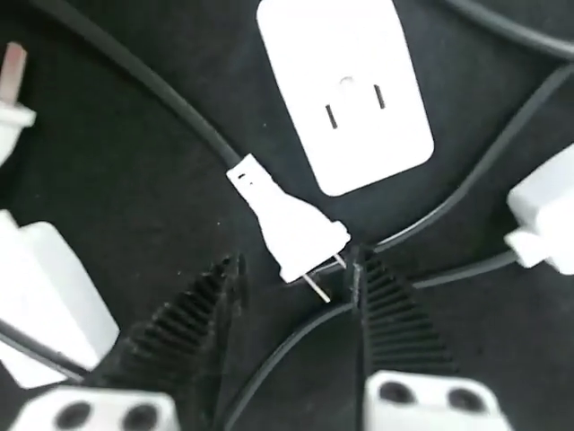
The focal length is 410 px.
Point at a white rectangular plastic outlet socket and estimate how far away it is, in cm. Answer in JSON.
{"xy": [345, 91], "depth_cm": 10.2}
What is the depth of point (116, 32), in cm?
11.2
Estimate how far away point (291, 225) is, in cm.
12.8
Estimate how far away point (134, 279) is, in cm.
14.4
